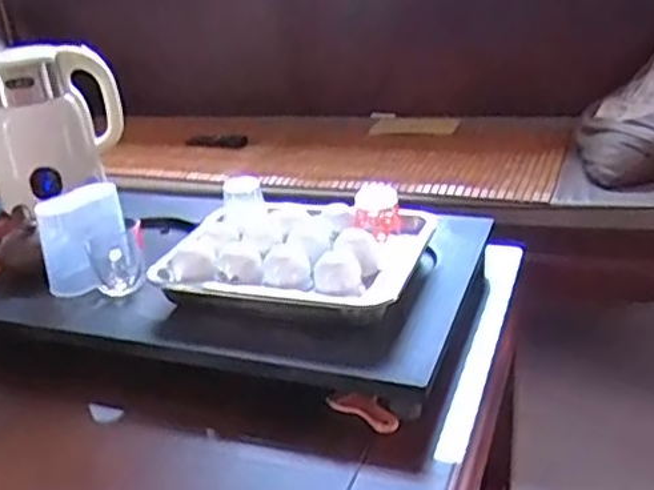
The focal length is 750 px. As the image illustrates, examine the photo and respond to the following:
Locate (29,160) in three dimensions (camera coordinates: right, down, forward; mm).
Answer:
(-449, -128, 1111)

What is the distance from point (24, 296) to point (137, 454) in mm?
357

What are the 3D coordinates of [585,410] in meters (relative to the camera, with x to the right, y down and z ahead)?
(0.507, 0.326, 1.491)

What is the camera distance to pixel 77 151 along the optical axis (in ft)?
3.72

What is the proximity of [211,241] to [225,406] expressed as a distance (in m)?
0.21

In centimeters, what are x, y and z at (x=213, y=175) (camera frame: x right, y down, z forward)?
(-25.6, -15.8, 167.9)

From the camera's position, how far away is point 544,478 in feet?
4.79

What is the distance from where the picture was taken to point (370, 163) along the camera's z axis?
5.603 ft

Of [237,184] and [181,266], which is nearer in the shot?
[181,266]

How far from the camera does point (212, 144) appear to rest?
185.0cm

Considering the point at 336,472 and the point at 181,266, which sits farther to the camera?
the point at 181,266

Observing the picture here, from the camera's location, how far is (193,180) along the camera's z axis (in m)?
1.70

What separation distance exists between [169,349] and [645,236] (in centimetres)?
98.6

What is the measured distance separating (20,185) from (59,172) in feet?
0.20

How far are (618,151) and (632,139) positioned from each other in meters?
0.04

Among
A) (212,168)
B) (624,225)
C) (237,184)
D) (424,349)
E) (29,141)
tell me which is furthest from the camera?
(212,168)

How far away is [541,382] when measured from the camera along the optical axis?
153.0 centimetres

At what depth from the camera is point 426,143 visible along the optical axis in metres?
1.88

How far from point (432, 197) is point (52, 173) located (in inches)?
29.39

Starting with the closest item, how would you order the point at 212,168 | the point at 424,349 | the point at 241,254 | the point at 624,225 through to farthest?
the point at 424,349, the point at 241,254, the point at 624,225, the point at 212,168

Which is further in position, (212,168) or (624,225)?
(212,168)

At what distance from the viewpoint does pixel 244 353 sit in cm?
74.7

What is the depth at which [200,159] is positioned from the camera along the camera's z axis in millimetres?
1769
